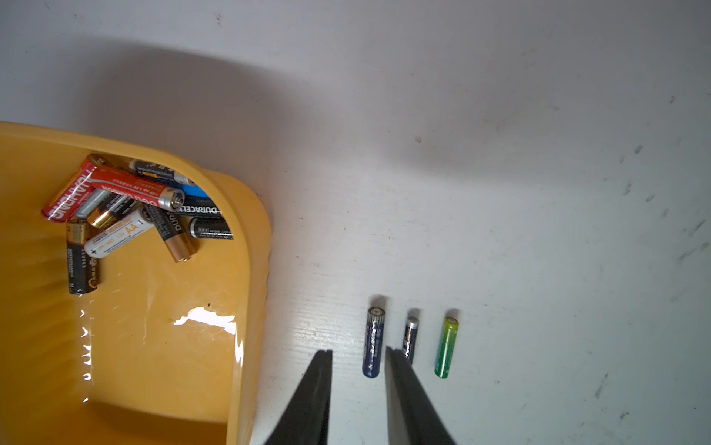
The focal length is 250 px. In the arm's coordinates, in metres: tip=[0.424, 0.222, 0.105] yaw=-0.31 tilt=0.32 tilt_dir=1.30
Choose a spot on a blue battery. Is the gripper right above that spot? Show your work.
Blue battery: pixel (376, 314)
Where the gripper would land: (357, 275)
Gap right in the image ≈ 0.014 m
Gap up in the image ≈ -0.024 m
Image right, in the arm's axes = (cos(yaw), sin(yaw)) = (cos(-0.31), sin(-0.31)) = (0.952, -0.305)
Image up, in the arm's axes = (-sin(yaw), cos(yaw)) = (0.305, 0.952)
Move = gap right · image right + gap up · image up = 0.014 · (0.952, -0.305) + (-0.024) · (0.305, 0.952) = (0.006, -0.027) m
Target = tip + move = (0.424, 0.222) + (0.006, -0.027) = (0.430, 0.195) m
Length of the move = √(0.006² + (-0.027)²) = 0.028 m
Lined up (within 0.02 m)? 0.028 ≥ 0.02, so no
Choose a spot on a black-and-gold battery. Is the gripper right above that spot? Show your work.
Black-and-gold battery: pixel (82, 275)
Where the gripper would land: (357, 275)
Gap right in the image ≈ -0.193 m
Gap up in the image ≈ 0.001 m
Image right, in the arm's axes = (cos(yaw), sin(yaw)) = (cos(-0.31), sin(-0.31)) = (0.952, -0.305)
Image up, in the arm's axes = (-sin(yaw), cos(yaw)) = (0.305, 0.952)
Move = gap right · image right + gap up · image up = -0.193 · (0.952, -0.305) + 0.001 · (0.305, 0.952) = (-0.183, 0.060) m
Target = tip + move = (0.424, 0.222) + (-0.183, 0.060) = (0.241, 0.282) m
Length of the move = √((-0.183)² + 0.060²) = 0.193 m
Lined up (within 0.02 m)? 0.193 ≥ 0.02, so no
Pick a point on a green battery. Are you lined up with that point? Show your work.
Green battery: pixel (450, 328)
Where the gripper would land: (357, 275)
Gap right in the image ≈ 0.069 m
Gap up in the image ≈ -0.035 m
Image right, in the arm's axes = (cos(yaw), sin(yaw)) = (cos(-0.31), sin(-0.31)) = (0.952, -0.305)
Image up, in the arm's axes = (-sin(yaw), cos(yaw)) = (0.305, 0.952)
Move = gap right · image right + gap up · image up = 0.069 · (0.952, -0.305) + (-0.035) · (0.305, 0.952) = (0.055, -0.054) m
Target = tip + move = (0.424, 0.222) + (0.055, -0.054) = (0.479, 0.168) m
Length of the move = √(0.055² + (-0.054)²) = 0.077 m
Lined up (within 0.02 m)? 0.077 ≥ 0.02, so no
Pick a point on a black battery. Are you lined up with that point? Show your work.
Black battery: pixel (206, 227)
Where the gripper would land: (357, 275)
Gap right in the image ≈ -0.100 m
Gap up in the image ≈ 0.035 m
Image right, in the arm's axes = (cos(yaw), sin(yaw)) = (cos(-0.31), sin(-0.31)) = (0.952, -0.305)
Image up, in the arm's axes = (-sin(yaw), cos(yaw)) = (0.305, 0.952)
Move = gap right · image right + gap up · image up = -0.100 · (0.952, -0.305) + 0.035 · (0.305, 0.952) = (-0.085, 0.064) m
Target = tip + move = (0.424, 0.222) + (-0.085, 0.064) = (0.339, 0.286) m
Length of the move = √((-0.085)² + 0.064²) = 0.106 m
Lined up (within 0.02 m)? 0.106 ≥ 0.02, so no
